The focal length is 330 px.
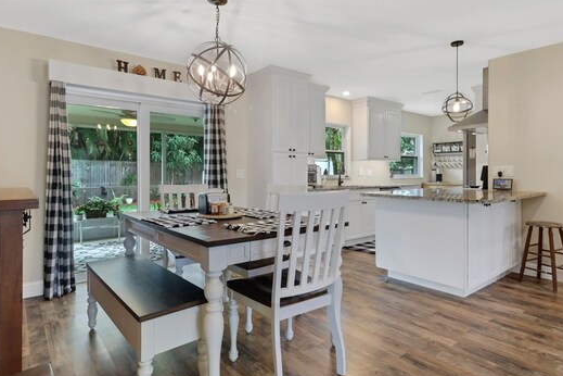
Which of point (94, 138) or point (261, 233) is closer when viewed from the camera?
point (261, 233)

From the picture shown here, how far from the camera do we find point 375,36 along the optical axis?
10.9ft

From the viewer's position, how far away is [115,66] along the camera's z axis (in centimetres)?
357

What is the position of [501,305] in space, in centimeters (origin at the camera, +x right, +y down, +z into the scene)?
(185, 99, 282)

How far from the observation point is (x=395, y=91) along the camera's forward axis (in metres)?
5.54

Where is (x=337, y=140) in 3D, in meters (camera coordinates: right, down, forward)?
(1.05, -0.88, 6.21)

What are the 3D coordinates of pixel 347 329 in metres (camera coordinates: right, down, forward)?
(0.48, 1.03, 2.43)

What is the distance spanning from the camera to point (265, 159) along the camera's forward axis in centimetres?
437

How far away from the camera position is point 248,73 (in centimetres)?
449

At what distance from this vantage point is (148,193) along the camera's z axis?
12.9 ft

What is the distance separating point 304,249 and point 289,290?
0.22 meters

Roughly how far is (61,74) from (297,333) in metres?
3.12

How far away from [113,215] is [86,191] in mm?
397

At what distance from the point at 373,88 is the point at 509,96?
200 cm

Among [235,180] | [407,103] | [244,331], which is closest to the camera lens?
[244,331]

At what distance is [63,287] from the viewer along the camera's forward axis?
3205 millimetres

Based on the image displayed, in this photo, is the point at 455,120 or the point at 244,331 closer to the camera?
the point at 244,331

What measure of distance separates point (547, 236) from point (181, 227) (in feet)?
12.3

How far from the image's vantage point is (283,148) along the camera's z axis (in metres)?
4.42

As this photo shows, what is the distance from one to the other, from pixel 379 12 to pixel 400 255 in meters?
2.26

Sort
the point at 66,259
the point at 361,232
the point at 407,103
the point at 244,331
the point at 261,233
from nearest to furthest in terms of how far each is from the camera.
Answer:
the point at 261,233
the point at 244,331
the point at 66,259
the point at 361,232
the point at 407,103

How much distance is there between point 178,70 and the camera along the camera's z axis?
4.00 m
